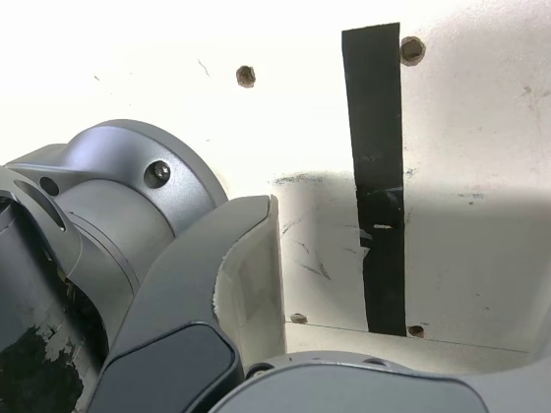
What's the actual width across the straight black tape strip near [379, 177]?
2.0 centimetres.

